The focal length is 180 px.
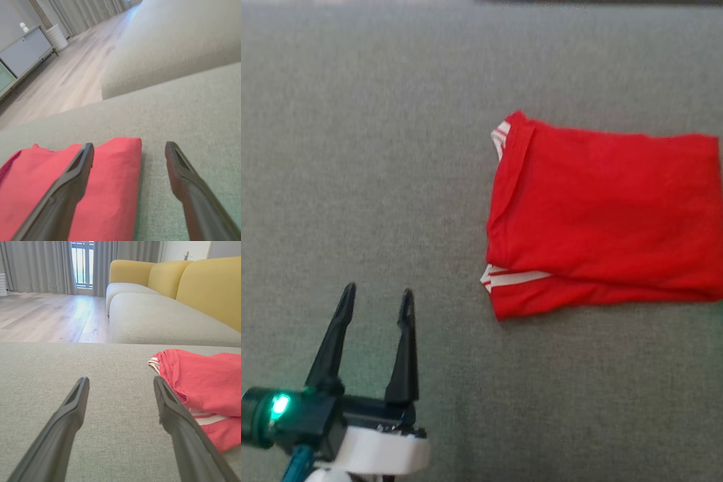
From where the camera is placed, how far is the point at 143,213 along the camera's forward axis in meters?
0.14

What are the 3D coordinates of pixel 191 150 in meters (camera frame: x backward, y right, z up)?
(-0.168, 0.070, -0.029)

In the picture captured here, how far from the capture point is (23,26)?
266.7 centimetres

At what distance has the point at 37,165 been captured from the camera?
21.1cm

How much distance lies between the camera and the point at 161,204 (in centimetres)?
14.2

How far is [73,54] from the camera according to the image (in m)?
2.49

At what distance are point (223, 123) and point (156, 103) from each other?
100mm

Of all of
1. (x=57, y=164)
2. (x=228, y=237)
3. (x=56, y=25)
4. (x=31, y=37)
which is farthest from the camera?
(x=56, y=25)

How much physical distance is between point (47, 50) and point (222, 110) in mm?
2998

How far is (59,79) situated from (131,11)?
5.938 ft

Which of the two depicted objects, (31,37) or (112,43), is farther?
(31,37)

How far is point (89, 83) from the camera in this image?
4.895 feet

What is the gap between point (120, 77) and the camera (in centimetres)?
48.3

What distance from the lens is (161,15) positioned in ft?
1.99

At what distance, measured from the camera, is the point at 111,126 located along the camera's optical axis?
26.1 cm

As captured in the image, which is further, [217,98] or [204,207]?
[217,98]

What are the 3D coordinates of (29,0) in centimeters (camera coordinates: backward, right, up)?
(-279.6, -138.3, 182.6)

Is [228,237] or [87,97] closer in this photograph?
[228,237]

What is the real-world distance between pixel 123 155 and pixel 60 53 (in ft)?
10.32

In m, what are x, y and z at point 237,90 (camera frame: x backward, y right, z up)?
(-0.208, 0.141, 0.037)

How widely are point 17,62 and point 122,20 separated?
156.3cm

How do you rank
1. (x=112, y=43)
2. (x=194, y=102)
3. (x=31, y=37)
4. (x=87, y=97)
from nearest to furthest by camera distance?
(x=194, y=102) < (x=87, y=97) < (x=112, y=43) < (x=31, y=37)

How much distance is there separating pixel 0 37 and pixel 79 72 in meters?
1.51
